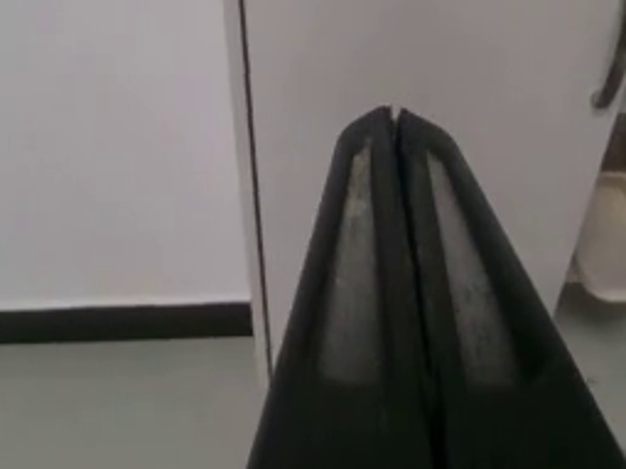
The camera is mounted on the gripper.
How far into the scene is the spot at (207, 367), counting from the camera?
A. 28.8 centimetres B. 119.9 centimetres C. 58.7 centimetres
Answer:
B
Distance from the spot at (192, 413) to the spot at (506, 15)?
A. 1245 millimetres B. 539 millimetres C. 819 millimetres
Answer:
C
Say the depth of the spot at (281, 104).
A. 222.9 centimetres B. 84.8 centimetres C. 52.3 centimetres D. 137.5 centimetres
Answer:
C
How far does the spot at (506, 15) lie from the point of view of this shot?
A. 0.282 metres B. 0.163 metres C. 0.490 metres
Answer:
C
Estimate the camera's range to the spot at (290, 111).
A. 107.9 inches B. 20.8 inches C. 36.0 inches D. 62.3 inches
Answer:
B
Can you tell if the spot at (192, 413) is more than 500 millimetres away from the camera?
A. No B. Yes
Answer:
B
